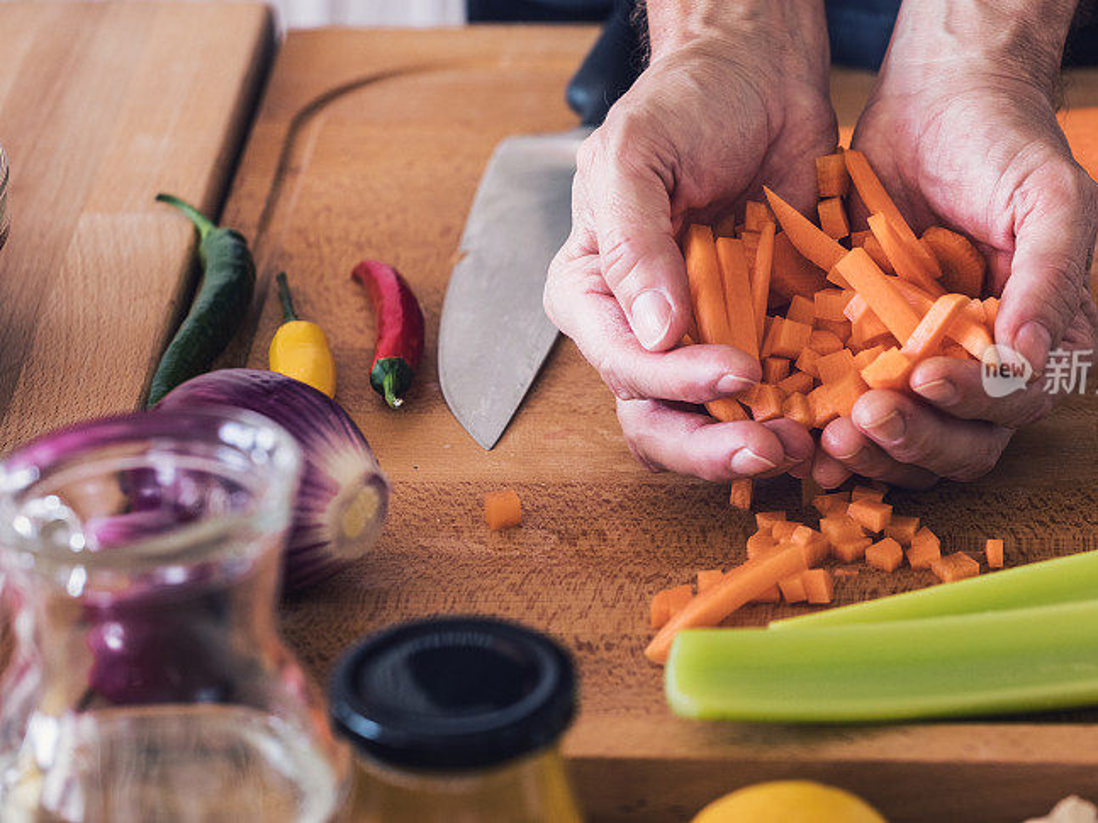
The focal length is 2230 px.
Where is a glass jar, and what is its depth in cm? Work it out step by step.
Pixel: (457, 723)
Edge pixels: (331, 703), (559, 740)
Apparent span = √((559 - 331)² + (740 - 703)²) = 231 px
Actual span ≈ 5.8 cm
Distance from the camera = focal length × actual span / apparent span = 2230 × 5.8 / 231 = 56.0 cm
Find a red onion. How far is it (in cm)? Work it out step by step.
Pixel: (324, 467)
Edge pixels: (241, 369), (365, 552)
Apparent span = √((365 - 241)² + (552 - 369)²) = 221 px
Actual span ≈ 7.2 cm
Distance from the camera = focal length × actual span / apparent span = 2230 × 7.2 / 221 = 72.7 cm
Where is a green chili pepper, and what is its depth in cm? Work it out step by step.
Pixel: (207, 304)
Edge pixels: (153, 404), (228, 229)
Apparent span = √((228 - 153)² + (404 - 229)²) = 190 px
Actual span ≈ 7.3 cm
Distance from the camera = focal length × actual span / apparent span = 2230 × 7.3 / 190 = 85.7 cm
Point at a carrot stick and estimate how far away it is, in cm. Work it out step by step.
Pixel: (728, 596)
Edge pixels: (645, 650), (800, 548)
Apparent span = √((800 - 645)² + (650 - 548)²) = 186 px
Actual span ≈ 6.0 cm
Distance from the camera = focal length × actual span / apparent span = 2230 × 6.0 / 186 = 71.9 cm
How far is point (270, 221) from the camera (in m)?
0.965
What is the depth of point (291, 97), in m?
1.068
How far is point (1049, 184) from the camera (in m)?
0.795
